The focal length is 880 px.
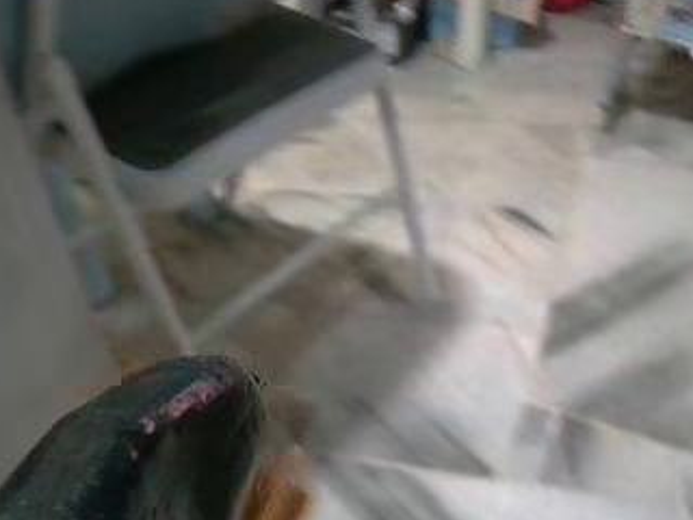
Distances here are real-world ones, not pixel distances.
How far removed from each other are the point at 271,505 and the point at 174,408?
3.014 ft

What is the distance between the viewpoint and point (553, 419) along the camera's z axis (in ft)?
3.55

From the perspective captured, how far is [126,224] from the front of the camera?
87.4 centimetres

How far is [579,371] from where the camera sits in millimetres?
1146

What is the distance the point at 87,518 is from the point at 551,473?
1.01 meters

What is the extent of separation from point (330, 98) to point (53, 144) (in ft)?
0.94

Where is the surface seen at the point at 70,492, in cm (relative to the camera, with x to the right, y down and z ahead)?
(-2.1, 1.8, 6.9)

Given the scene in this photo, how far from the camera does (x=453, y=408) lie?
1.11 m

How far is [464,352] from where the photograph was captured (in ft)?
3.92

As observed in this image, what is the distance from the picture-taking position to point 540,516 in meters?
0.96

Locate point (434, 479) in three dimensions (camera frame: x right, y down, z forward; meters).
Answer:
(0.102, 0.258, 1.021)

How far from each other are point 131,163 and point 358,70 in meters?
0.30

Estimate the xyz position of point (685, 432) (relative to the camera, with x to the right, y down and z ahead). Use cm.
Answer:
(41.9, 21.3, 104.7)

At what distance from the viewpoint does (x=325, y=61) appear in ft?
3.36

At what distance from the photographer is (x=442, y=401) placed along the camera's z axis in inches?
44.16

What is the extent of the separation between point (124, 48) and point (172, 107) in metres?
0.07

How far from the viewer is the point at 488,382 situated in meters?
1.14

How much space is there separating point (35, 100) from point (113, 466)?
0.82 metres
